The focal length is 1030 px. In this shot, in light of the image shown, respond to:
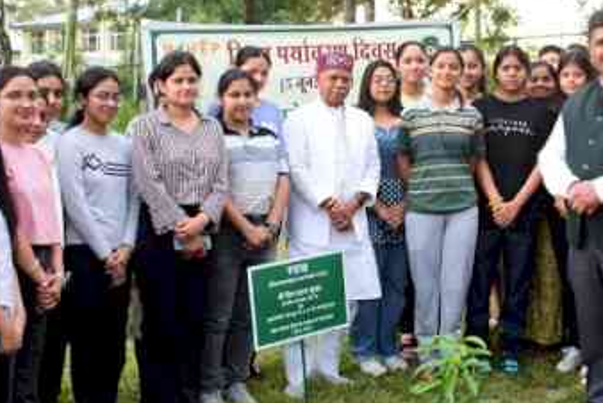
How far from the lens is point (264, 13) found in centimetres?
3057

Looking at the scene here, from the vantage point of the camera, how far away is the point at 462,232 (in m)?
6.06

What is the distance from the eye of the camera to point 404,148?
6.20 metres

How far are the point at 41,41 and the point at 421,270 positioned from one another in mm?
63661

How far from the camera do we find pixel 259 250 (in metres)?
5.71

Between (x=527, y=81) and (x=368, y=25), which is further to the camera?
(x=368, y=25)

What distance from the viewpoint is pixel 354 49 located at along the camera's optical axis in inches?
337

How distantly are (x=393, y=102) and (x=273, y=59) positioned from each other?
7.51 feet

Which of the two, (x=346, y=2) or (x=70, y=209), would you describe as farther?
(x=346, y=2)

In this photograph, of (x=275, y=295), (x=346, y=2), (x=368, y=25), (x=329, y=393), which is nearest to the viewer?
(x=275, y=295)

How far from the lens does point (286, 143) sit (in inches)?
236

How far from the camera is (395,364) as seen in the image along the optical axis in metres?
6.47

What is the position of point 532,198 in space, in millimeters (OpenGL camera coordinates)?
(1417, 17, -6236)

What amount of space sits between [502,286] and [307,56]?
2.93 m

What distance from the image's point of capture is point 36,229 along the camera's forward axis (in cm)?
449

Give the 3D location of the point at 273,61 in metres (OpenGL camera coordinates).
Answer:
(-0.22, 1.13, -8.41)

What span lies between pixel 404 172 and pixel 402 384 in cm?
128

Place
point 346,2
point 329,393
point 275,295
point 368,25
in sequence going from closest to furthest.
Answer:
point 275,295 → point 329,393 → point 368,25 → point 346,2

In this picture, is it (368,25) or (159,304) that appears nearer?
(159,304)

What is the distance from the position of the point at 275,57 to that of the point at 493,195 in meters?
2.90

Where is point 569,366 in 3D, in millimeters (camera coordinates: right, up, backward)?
(1660, -1021, -6258)

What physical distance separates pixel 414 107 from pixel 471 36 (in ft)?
35.0

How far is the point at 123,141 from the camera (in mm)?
5283
